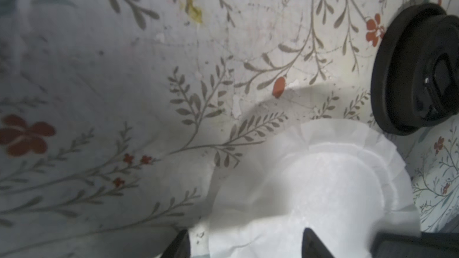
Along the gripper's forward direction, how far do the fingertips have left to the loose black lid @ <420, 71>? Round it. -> 6 cm.
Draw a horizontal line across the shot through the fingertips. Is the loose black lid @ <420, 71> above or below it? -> Above.
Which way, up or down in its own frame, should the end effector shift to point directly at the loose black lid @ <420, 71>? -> Up.
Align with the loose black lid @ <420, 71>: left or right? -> Right.
